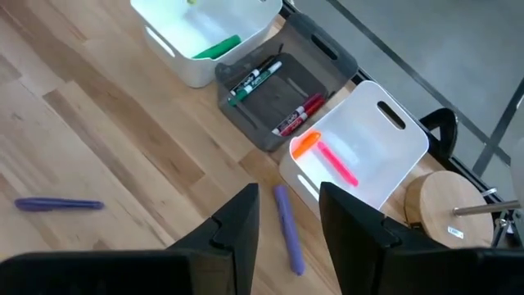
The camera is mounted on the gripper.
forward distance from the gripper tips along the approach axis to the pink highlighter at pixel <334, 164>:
29cm
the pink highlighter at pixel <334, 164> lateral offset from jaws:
10cm to the right
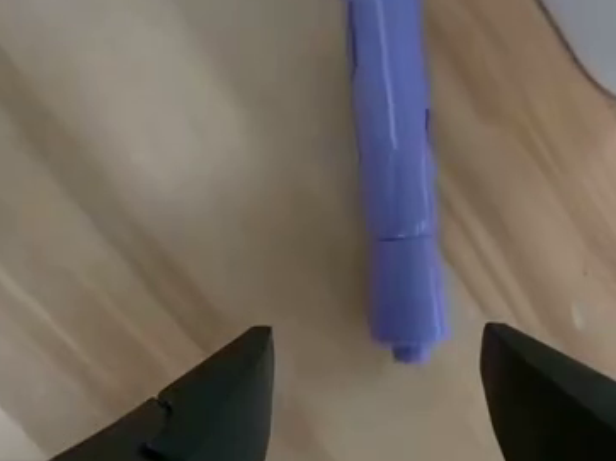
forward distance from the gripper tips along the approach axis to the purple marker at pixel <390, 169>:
3cm
